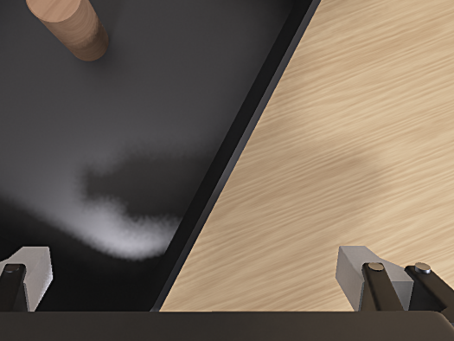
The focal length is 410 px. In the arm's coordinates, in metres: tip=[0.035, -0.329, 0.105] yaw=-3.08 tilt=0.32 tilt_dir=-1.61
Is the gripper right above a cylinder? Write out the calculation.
Cylinder: at (67, 12)
Going straight down, the gripper lands at: (188, 223)
Offset right in the picture ≈ -0.054 m
Offset up in the picture ≈ 0.102 m
Picture right, in the arm's axes = (cos(yaw), sin(yaw)) = (cos(-3.08), sin(-3.08)) = (-0.998, -0.062)
Picture up, in the arm's axes = (-sin(yaw), cos(yaw)) = (0.062, -0.998)
Move = offset right × picture right + offset up × picture up = -0.054 × (-0.998, -0.062) + 0.102 × (0.062, -0.998) = (0.060, -0.098) m
Goal = tip + move = (0.035, -0.329) + (0.060, -0.098) = (0.095, -0.427) m
Length of the move = √(0.060² + (-0.098)²) = 0.115 m
Lined up (within 0.02 m)? 0.115 ≥ 0.02, so no
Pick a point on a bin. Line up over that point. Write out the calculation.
Bin: at (99, 121)
Going straight down, the gripper lands at: (188, 223)
Offset right in the picture ≈ -0.053 m
Offset up in the picture ≈ 0.061 m
Picture right, in the arm's axes = (cos(yaw), sin(yaw)) = (cos(-3.08), sin(-3.08)) = (-0.998, -0.062)
Picture up, in the arm's axes = (-sin(yaw), cos(yaw)) = (0.062, -0.998)
Move = offset right × picture right + offset up × picture up = -0.053 × (-0.998, -0.062) + 0.061 × (0.062, -0.998) = (0.057, -0.058) m
Goal = tip + move = (0.035, -0.329) + (0.057, -0.058) = (0.092, -0.387) m
Length of the move = √(0.057² + (-0.058)²) = 0.081 m
Lined up to begin with (within 0.02 m)? 0.081 ≥ 0.02, so no
